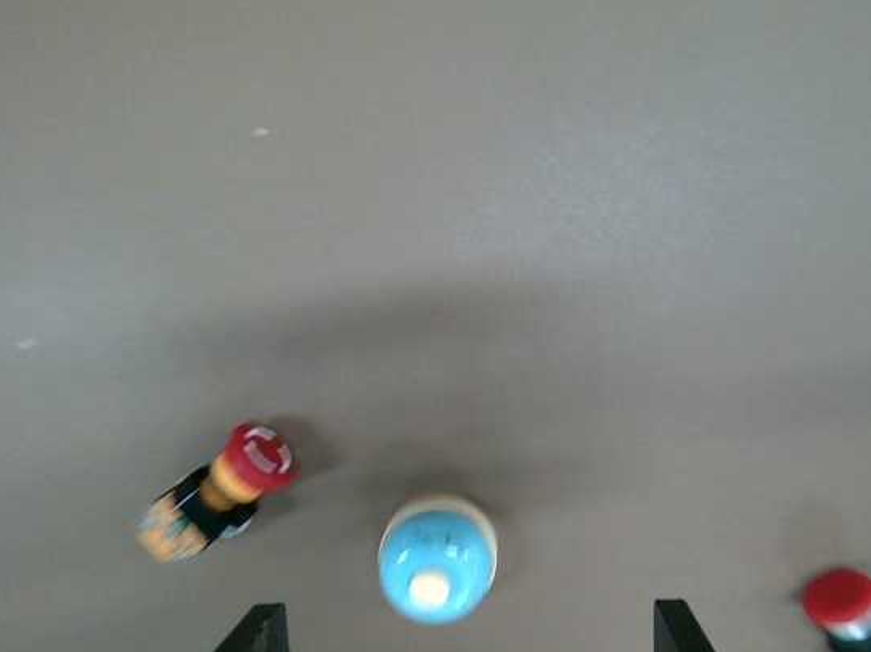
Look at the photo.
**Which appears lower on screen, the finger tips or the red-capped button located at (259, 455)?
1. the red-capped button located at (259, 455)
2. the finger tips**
2. the finger tips

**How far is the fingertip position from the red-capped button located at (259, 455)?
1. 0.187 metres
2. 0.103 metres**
1. 0.187 metres

